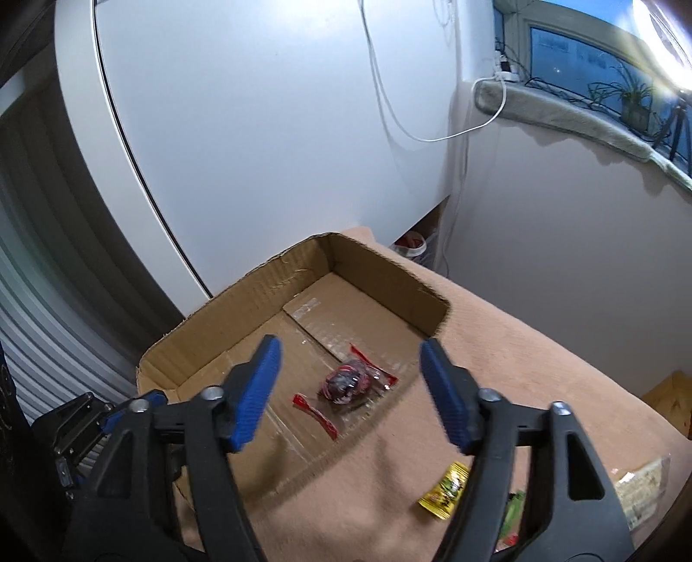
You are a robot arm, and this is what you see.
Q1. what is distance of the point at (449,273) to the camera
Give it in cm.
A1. 85.1 cm

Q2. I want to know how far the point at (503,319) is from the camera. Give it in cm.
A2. 24.9 cm

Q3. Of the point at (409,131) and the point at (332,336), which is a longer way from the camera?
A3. the point at (409,131)

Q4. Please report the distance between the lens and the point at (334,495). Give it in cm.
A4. 15.6 cm

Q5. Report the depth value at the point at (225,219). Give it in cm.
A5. 26.2 cm

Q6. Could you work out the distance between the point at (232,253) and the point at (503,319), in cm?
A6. 31.1 cm

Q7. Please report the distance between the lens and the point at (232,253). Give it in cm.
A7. 28.7 cm

